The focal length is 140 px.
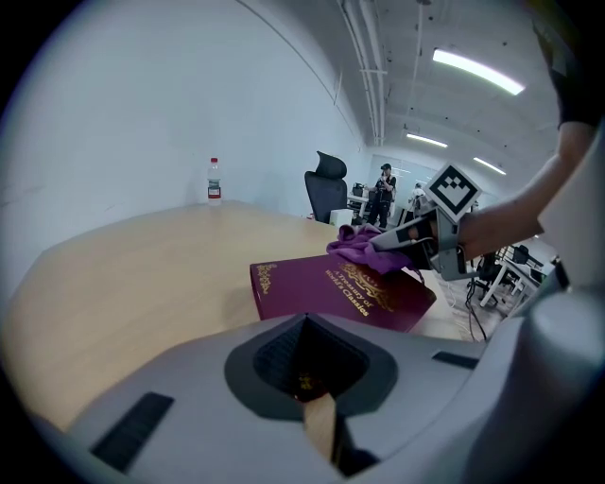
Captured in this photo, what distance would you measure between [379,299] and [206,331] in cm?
20.4

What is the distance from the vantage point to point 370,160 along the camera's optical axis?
13.830 feet

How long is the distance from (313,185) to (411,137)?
486.0 centimetres

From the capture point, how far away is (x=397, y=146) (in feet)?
11.895

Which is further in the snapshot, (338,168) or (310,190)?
(338,168)

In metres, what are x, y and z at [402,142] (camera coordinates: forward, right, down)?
(3.487, 3.238, -3.261)

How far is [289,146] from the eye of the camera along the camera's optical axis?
1.164m

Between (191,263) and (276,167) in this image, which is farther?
(276,167)

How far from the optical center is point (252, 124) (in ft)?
2.542

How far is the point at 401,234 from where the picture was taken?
0.191 m

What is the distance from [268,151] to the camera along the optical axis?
39.18 inches

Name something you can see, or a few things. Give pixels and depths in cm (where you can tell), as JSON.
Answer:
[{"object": "book", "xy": [330, 287], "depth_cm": 15.8}, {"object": "cloth", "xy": [364, 250], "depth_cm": 22.4}, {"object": "water bottle", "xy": [214, 181]}]

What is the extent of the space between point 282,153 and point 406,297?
1.331 metres

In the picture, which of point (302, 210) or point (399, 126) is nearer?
point (302, 210)

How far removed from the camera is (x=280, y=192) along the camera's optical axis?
4.189ft

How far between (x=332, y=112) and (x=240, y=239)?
7.449 ft

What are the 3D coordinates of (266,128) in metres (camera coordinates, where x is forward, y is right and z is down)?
(0.875, -0.273, -0.854)

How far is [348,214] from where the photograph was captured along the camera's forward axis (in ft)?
3.382
